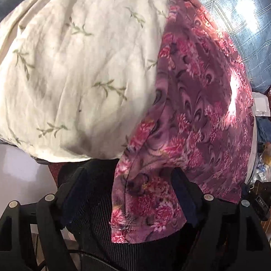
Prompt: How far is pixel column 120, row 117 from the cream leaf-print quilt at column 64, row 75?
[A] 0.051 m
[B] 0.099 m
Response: [A]

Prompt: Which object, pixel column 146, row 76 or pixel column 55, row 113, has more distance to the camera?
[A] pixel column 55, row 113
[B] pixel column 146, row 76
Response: [B]

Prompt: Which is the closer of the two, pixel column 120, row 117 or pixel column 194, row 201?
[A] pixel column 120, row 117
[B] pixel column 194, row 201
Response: [B]

